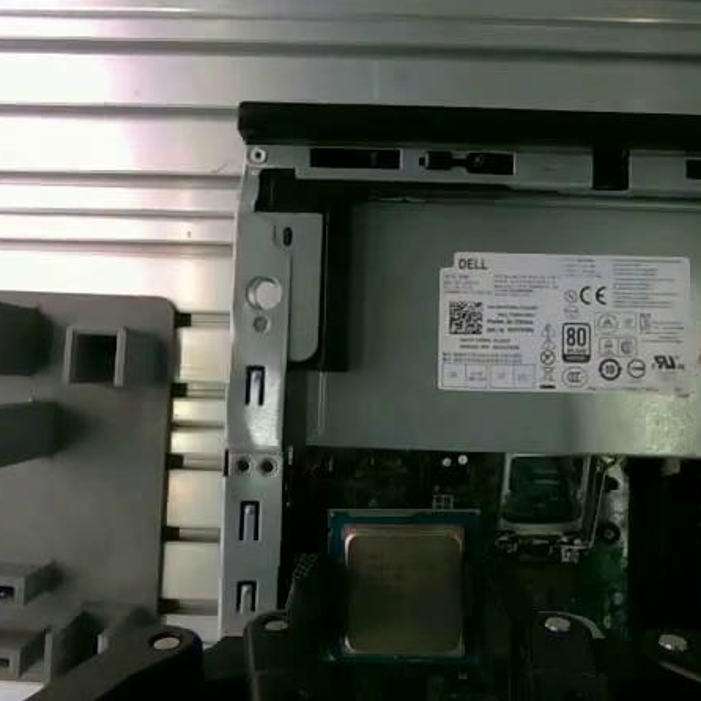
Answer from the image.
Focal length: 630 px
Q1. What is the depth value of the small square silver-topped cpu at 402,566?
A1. 0.152 m

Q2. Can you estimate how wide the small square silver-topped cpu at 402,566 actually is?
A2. 0.028 m

